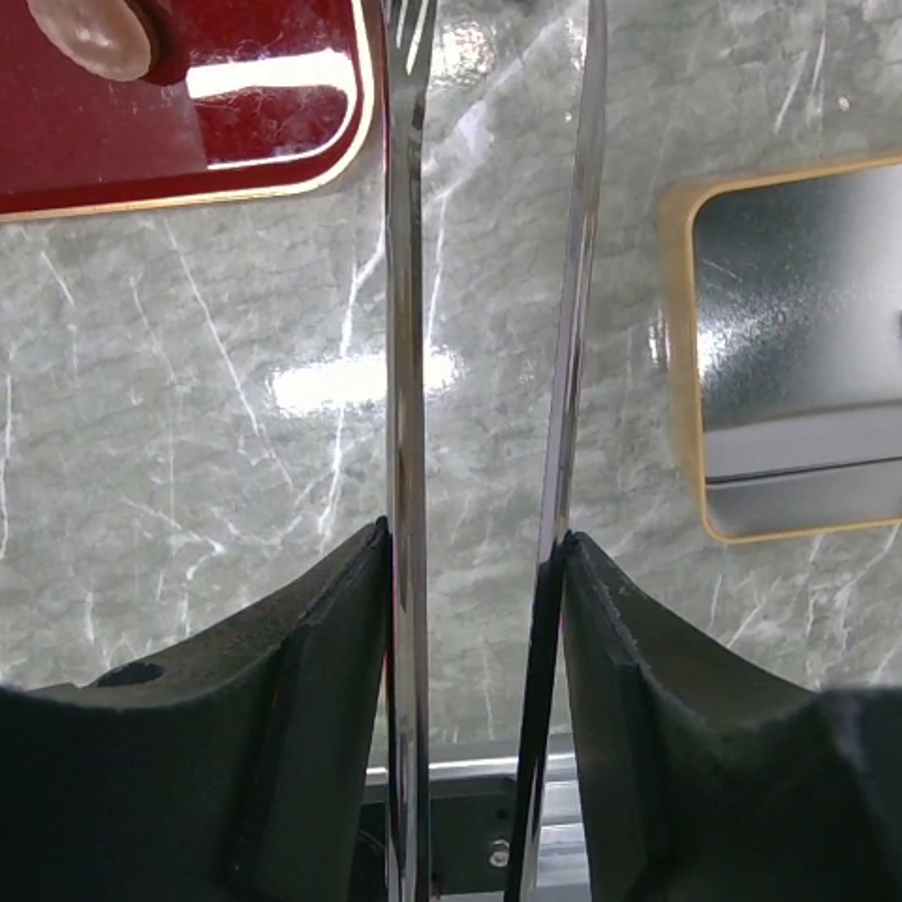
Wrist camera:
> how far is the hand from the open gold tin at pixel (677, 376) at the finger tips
0.133 m
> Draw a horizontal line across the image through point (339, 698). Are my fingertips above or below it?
above
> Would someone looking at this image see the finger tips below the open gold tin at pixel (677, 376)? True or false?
true
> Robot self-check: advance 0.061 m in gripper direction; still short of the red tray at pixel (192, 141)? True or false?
true
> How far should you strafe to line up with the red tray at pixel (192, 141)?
0.101 m left
